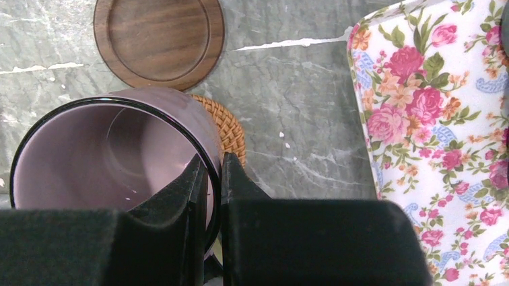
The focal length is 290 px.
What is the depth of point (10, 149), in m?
0.225
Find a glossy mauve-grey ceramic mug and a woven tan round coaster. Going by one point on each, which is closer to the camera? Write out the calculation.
Glossy mauve-grey ceramic mug: at (113, 145), depth ~ 18.5 cm
Woven tan round coaster: at (230, 129), depth ~ 22.4 cm
Compare the depths: 18.5 < 22.4
Closer to the camera: glossy mauve-grey ceramic mug
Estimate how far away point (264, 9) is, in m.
0.208
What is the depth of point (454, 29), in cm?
21.5
